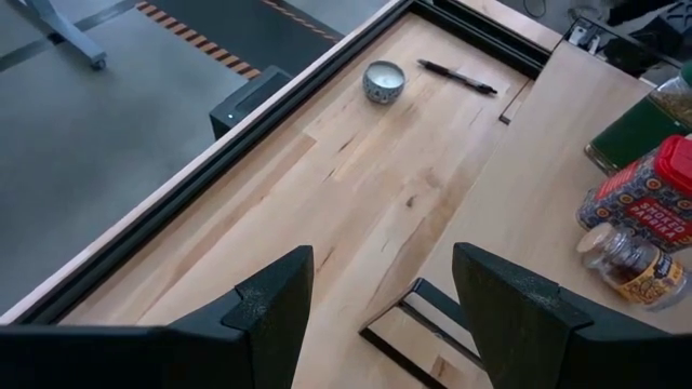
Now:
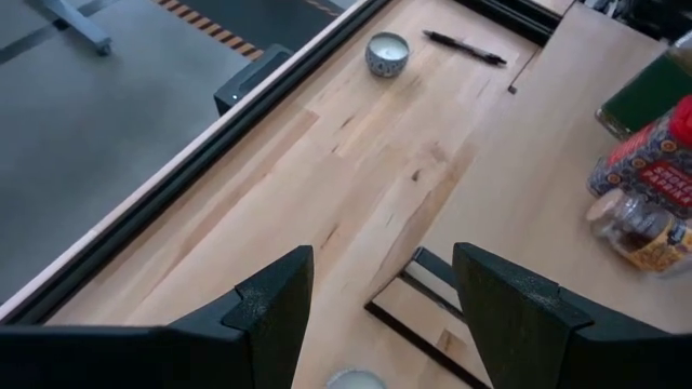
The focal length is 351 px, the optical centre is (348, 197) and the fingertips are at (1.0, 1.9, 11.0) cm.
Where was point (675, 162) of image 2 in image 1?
[659, 199]
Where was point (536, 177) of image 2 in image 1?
[529, 209]
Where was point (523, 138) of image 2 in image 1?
[517, 170]
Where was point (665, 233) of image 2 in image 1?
[652, 267]
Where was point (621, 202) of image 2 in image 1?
[610, 236]
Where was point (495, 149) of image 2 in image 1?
[490, 181]
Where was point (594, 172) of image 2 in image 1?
[583, 205]
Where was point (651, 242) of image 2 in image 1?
[639, 275]
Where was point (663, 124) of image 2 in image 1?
[648, 163]
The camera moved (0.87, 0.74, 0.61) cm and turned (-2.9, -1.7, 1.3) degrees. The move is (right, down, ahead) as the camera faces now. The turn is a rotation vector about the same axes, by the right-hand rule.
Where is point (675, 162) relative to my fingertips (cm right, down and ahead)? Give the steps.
In image 1: (659, 199)
Lens distortion: small
Corrected for the turn = (659, 199) rotated by (2.9, 1.7, -1.3) degrees = (678, 174)
Parallax in y = 174 − 162 = 12 px
Pixels from centre = 174 − 197 = -23 px
Depth = (focal length × move down − pixels from centre × move ahead) / parallax = (351 × 0.74 − (-23) × 0.61) / 12 = (259.74 − (-14.03)) / 12 = 273.77 / 12 = 22.8 cm
Right of the camera ≈ 21.5 cm
Down from the camera ≈ -2.3 cm
From the fingertips = (right, down, depth) − fingertips = (21.5, -2.3, 22.8) − (1.0, 1.9, 11.0) = (20.5, -4.2, 11.8) cm
Is that point where the fingertips would close? no
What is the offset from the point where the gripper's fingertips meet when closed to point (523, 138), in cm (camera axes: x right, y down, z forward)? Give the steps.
In image 1: (517, 170)
Lens distortion: small
Corrected for the turn = (517, 170) rotated by (2.9, 1.7, -1.3) degrees = (530, 147)
Parallax in y = 147 − 138 = 9 px, too small to triangulate
Depth by eye ≈ 30.1 cm
Right of the camera ≈ 15.2 cm
Down from the camera ≈ -5.1 cm
From the fingertips = (right, down, depth) − fingertips = (15.2, -5.1, 30.1) − (1.0, 1.9, 11.0) = (14.2, -7.0, 19.1) cm
Is that point where the fingertips would close? no
